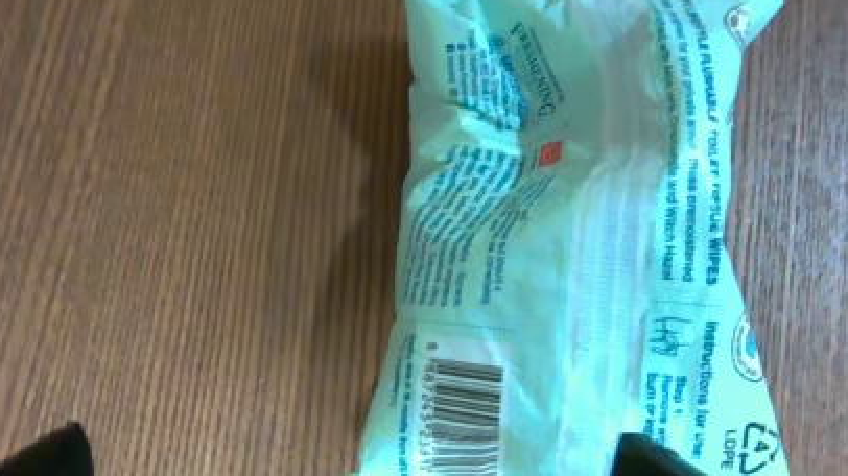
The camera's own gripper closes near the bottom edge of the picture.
The teal packet: still ahead of the fingertips after they advance 3 centimetres in the direction they face?
A. No
B. Yes
B
How far left or right should I steer the arm to line up with the teal packet?
A. right by 4 centimetres
B. left by 4 centimetres
A
I'm the arm. In my wrist camera, how far is the teal packet above or below where I'm pointing?
A. down by 4 centimetres
B. up by 4 centimetres
B
